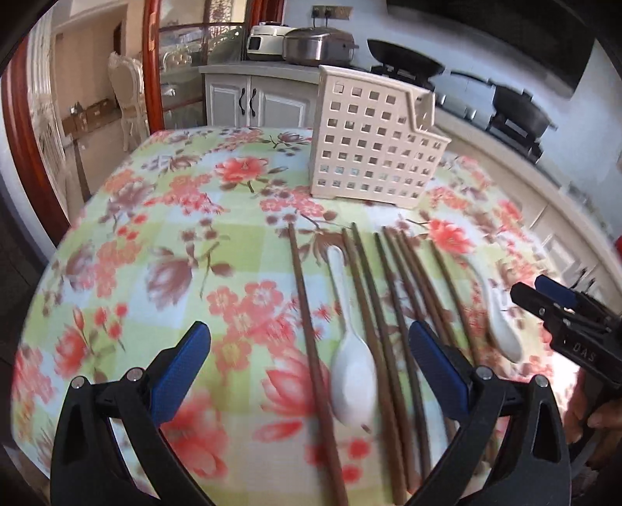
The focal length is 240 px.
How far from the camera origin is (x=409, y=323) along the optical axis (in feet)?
0.605

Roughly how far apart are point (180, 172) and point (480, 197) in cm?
51.9

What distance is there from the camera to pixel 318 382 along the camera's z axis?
5.79 inches

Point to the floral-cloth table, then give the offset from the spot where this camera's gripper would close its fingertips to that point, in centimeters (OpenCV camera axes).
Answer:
(175, 241), offset (-13.3, -4.9, 8.0)

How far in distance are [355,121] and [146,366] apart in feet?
0.906

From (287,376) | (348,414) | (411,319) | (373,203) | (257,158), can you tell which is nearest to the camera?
(348,414)

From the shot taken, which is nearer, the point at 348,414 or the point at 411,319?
the point at 348,414

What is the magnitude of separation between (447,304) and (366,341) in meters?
0.096

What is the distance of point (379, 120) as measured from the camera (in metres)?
0.201

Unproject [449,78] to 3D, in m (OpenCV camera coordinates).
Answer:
(0.645, -0.823, 0.743)

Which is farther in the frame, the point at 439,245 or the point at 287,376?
the point at 439,245

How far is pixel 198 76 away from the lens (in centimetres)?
100.5

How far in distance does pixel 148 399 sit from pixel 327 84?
243mm

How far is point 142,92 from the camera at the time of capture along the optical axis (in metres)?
1.297

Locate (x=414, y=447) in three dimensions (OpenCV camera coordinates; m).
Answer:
(0.073, 0.135, 0.117)

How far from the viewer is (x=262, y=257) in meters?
0.212

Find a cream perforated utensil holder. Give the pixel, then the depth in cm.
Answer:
(373, 144), 22.3 cm

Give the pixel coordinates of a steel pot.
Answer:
[317, 45]

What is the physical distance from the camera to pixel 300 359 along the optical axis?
15.8cm

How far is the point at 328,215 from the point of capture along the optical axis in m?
0.260
